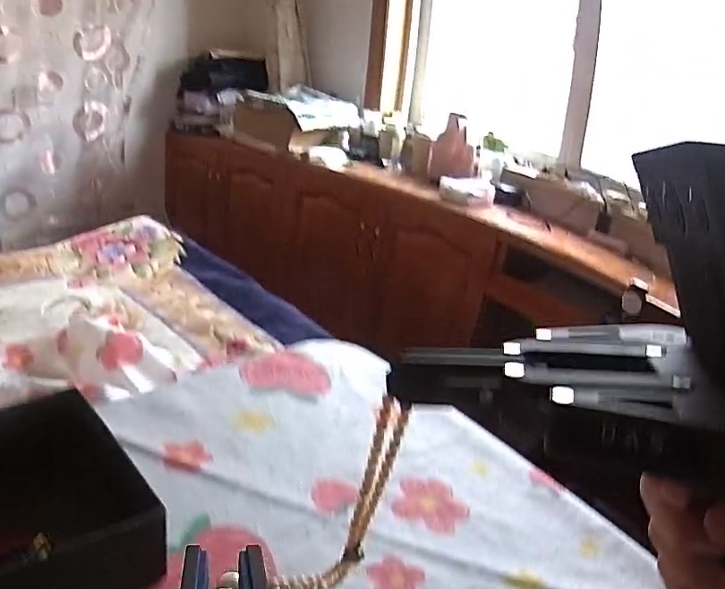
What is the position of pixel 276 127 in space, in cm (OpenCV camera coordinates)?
(-26.6, -58.0, 182.4)

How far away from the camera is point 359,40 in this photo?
6.562ft

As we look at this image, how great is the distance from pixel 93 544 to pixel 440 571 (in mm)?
207

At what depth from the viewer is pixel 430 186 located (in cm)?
168.0

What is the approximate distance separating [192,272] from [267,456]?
1025mm

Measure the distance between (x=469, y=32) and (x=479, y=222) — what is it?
92.7 cm

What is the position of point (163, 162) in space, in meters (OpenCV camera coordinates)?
(-0.819, -0.600, 2.237)

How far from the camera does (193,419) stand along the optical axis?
39.0cm

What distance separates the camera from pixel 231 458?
0.359 meters

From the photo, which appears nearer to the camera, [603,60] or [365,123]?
[603,60]

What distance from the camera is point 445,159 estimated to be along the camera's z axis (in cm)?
171.4

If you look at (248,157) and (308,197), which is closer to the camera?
(308,197)

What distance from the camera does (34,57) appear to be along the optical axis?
1.650 m

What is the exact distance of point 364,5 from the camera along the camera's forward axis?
76.64 inches

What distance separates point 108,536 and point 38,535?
87 mm

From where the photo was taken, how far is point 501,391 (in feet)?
0.601

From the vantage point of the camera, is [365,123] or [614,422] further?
[365,123]

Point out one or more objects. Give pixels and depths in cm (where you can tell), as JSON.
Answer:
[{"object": "tan bead necklace", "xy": [372, 489]}, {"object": "flowered tablecloth", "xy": [493, 559], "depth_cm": 32.2}, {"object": "open black box", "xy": [23, 510], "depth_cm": 26.8}]
